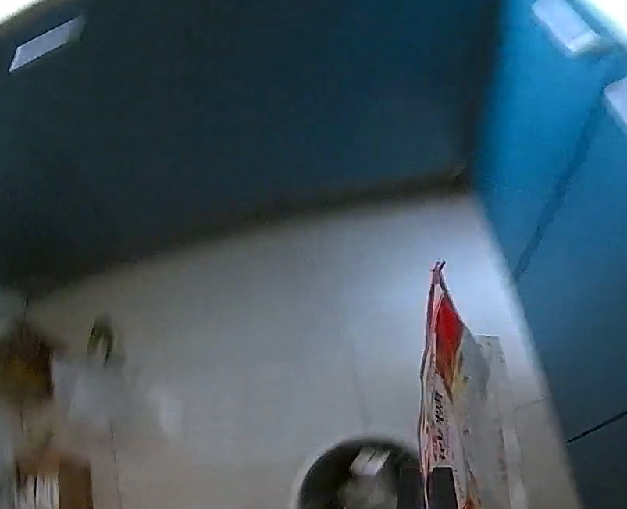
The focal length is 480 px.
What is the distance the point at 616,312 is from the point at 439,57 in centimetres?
54.8

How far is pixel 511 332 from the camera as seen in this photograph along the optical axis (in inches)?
37.70

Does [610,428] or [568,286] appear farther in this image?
[568,286]

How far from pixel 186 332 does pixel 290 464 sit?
0.392 m

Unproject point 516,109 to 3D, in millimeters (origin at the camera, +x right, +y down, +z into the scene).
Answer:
(316, -251, 713)

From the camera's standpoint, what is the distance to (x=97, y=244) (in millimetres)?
1105

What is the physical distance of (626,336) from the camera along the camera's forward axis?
492 mm

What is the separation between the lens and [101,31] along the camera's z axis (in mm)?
646

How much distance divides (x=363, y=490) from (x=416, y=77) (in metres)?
0.746

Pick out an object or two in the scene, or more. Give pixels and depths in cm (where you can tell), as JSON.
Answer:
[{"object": "sugar bag", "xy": [447, 372]}, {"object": "bin", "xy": [340, 497], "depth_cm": 71.7}]

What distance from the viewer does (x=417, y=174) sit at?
3.622ft

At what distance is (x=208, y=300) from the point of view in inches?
43.70

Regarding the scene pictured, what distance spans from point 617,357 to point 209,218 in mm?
906

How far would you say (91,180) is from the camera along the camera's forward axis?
0.920 m

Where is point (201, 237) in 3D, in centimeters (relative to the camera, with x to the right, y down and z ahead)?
(-28.3, -4.9, 119.0)

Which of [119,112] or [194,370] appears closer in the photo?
[119,112]

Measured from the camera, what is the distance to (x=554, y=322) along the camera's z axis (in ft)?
2.325

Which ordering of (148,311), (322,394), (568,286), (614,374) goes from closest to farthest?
(614,374), (568,286), (322,394), (148,311)
